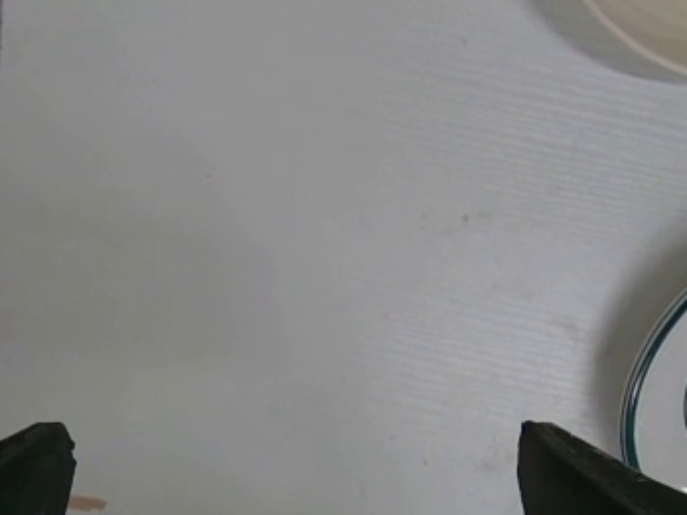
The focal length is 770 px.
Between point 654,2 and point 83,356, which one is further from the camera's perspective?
point 83,356

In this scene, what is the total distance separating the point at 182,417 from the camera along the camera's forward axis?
0.363m

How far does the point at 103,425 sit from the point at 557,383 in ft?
0.717

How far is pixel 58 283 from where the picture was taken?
13.36 inches

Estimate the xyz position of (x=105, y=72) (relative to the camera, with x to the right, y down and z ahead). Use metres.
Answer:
(-0.094, -0.072, 0.312)

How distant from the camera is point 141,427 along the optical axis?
36.4cm

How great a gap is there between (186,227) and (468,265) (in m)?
0.124

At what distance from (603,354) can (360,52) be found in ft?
0.577

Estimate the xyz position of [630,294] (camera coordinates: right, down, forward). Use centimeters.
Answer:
(12.9, 1.7, 35.2)

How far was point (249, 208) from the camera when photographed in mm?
332

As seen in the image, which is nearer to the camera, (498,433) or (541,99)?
(541,99)

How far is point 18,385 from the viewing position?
13.97 inches

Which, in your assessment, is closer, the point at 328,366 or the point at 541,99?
the point at 541,99

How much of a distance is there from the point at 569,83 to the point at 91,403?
254 millimetres

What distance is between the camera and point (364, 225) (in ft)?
1.103

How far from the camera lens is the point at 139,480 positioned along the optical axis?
37.4cm

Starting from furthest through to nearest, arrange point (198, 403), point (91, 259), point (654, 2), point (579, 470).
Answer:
point (198, 403), point (91, 259), point (654, 2), point (579, 470)

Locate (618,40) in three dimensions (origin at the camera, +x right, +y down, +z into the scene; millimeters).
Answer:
(107, -83, 315)

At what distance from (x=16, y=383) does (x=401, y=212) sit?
0.196 meters

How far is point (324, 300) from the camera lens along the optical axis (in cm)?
34.7

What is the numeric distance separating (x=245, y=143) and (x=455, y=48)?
9.1 cm

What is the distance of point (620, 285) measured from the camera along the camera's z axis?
1.147 ft

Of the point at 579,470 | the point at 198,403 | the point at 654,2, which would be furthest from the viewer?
the point at 198,403
